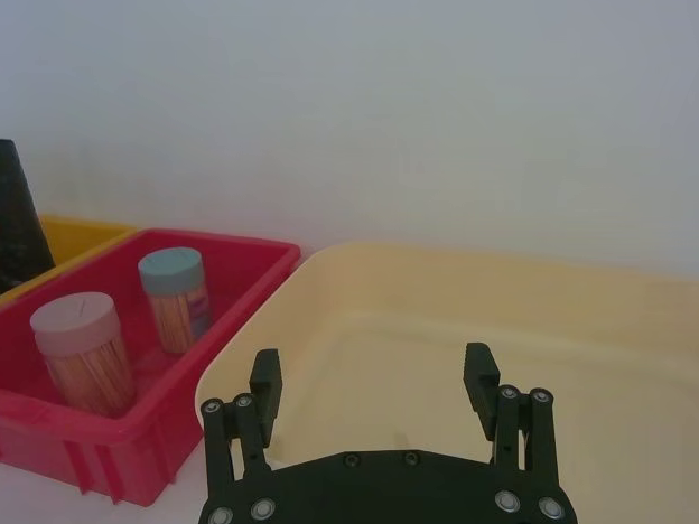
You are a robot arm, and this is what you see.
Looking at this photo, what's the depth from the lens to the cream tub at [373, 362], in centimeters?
roughly 36.7 cm
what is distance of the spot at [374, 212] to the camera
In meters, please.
roughly 0.411 m
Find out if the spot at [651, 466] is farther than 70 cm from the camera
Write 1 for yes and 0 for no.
0
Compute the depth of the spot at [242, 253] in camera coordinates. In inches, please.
roughly 16.8 in
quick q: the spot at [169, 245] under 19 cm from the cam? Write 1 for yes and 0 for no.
0
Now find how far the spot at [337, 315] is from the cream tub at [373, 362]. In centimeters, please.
roughly 6.3 cm
